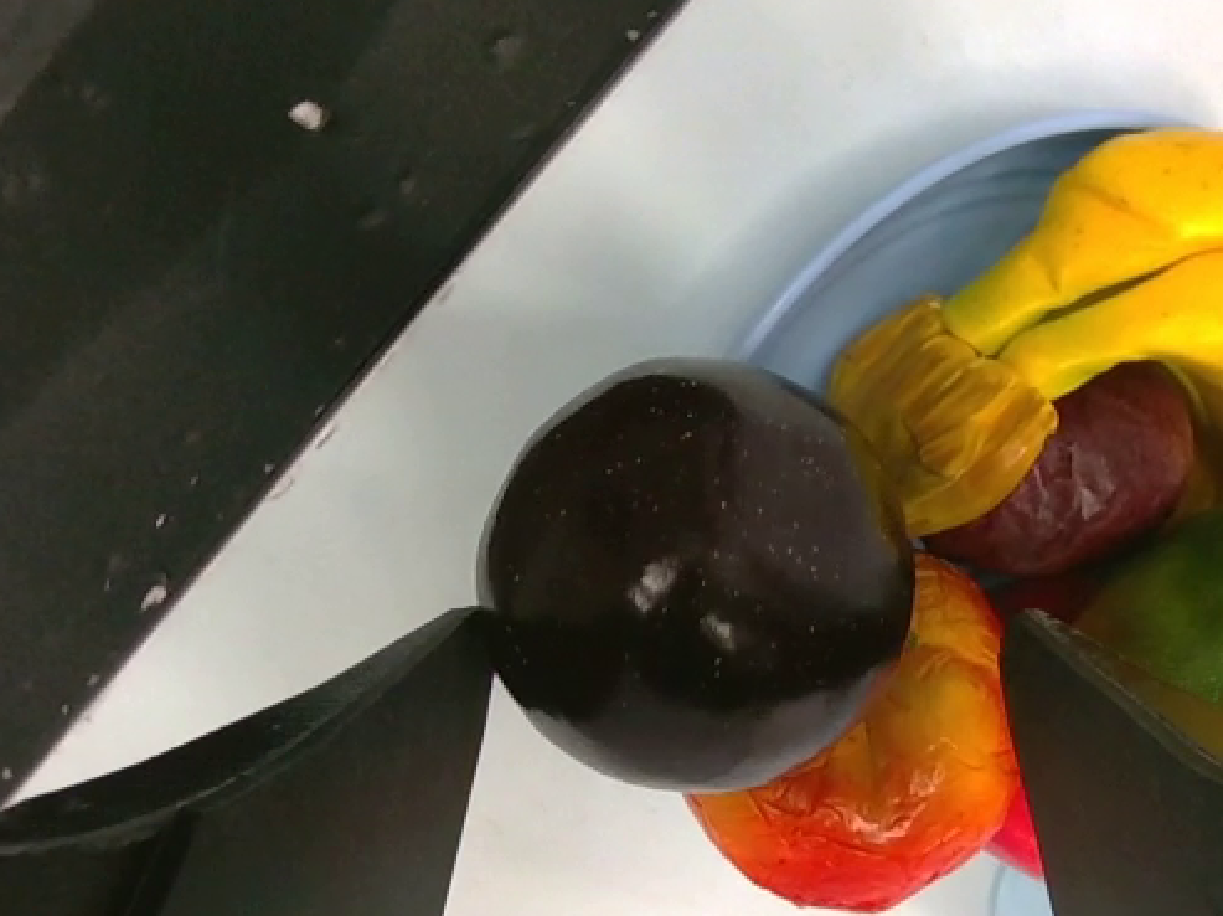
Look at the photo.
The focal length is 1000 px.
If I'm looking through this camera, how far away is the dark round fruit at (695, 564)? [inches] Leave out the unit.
4.6
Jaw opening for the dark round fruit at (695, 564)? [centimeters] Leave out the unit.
5.4
